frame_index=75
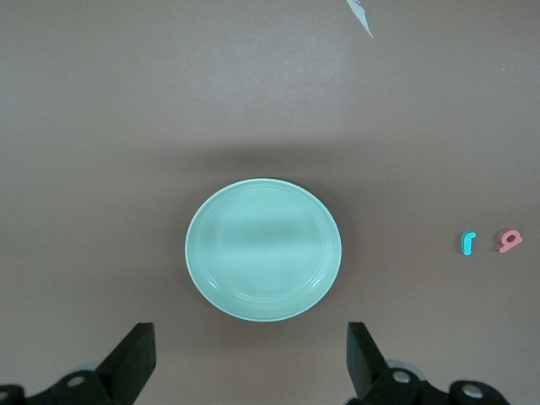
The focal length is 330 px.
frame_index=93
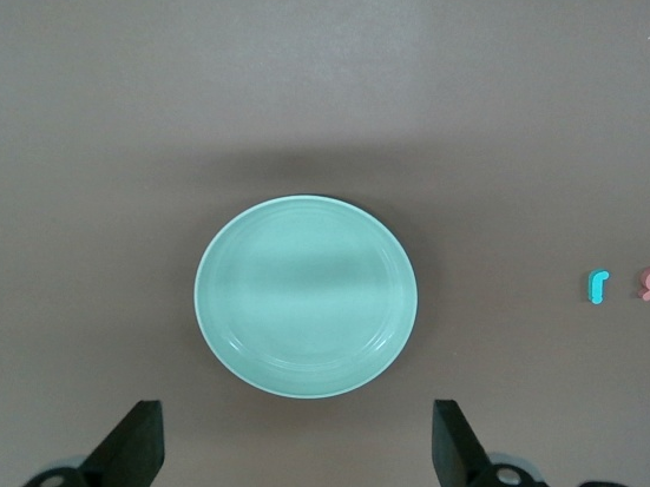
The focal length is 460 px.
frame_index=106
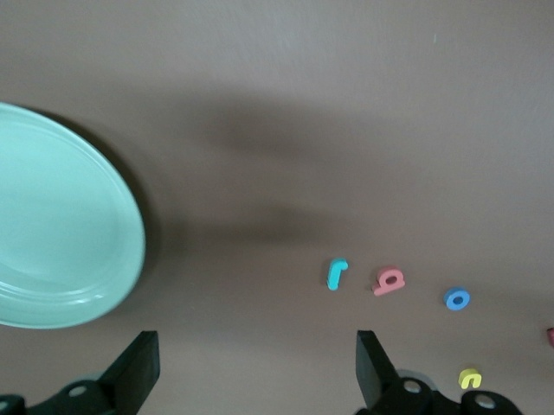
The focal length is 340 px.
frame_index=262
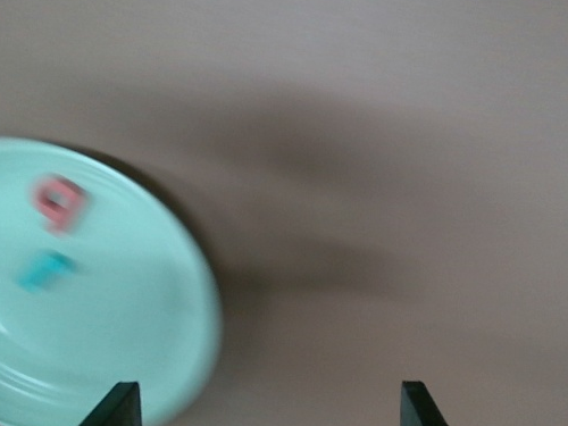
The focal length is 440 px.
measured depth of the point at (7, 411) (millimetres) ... 293
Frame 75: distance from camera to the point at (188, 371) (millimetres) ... 496
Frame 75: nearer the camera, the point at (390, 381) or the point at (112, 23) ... point at (390, 381)
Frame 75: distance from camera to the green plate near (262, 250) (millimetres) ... 436
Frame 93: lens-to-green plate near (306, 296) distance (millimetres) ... 430
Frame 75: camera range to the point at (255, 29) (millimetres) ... 365
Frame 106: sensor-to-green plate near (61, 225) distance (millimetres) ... 288
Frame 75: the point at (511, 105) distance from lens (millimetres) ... 390
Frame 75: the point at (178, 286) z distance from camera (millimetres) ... 456
